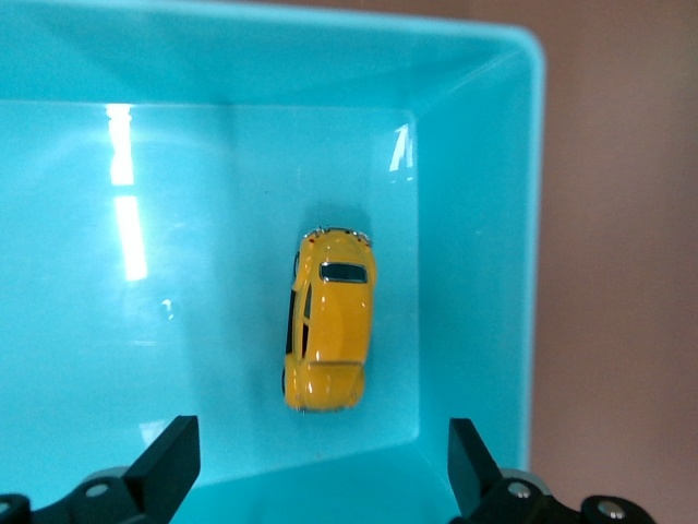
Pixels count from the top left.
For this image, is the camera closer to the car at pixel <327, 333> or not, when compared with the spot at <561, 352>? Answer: yes
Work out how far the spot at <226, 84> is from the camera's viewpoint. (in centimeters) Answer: 19.3
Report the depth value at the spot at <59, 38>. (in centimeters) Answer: 14.1
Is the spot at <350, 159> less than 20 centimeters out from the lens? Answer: no
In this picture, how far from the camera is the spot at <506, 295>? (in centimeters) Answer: 19.5
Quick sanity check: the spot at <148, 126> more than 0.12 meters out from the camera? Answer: yes
